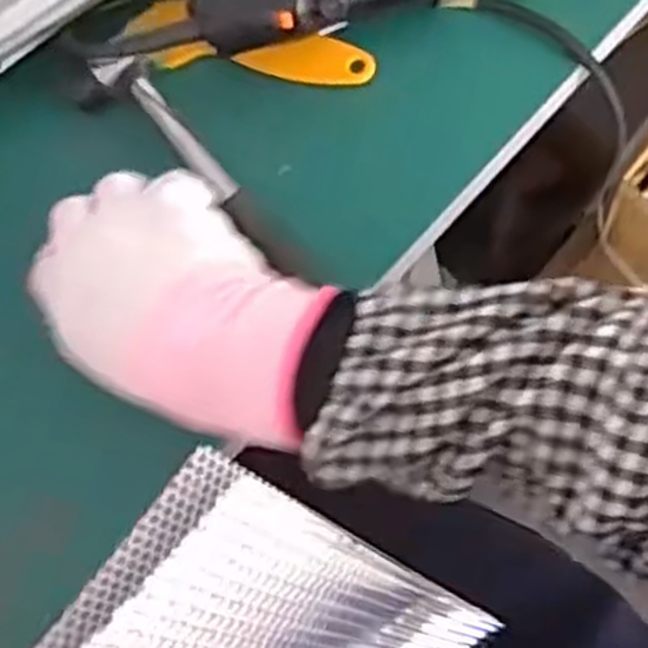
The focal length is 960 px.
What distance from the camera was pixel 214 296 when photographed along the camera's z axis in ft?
1.277

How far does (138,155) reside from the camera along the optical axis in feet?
1.843

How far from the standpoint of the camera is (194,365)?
1.269 ft

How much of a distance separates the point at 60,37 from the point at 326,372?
0.879 feet

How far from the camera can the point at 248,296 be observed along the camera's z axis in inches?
15.08

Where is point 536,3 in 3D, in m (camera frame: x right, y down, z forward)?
(0.114, -0.170, 0.496)

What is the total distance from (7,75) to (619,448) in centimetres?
38.0

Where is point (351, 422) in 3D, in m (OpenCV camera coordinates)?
(0.011, 0.036, 0.349)

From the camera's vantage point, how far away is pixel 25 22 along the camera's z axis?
49.3 centimetres

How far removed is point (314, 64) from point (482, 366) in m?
0.231

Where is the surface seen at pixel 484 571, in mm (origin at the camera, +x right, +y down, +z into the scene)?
(87, 133, 504)

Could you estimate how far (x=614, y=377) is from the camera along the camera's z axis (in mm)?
313

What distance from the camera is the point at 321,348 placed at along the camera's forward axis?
1.181 feet

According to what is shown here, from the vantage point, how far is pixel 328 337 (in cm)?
36.1

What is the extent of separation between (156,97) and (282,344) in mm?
205

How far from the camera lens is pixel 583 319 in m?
0.334
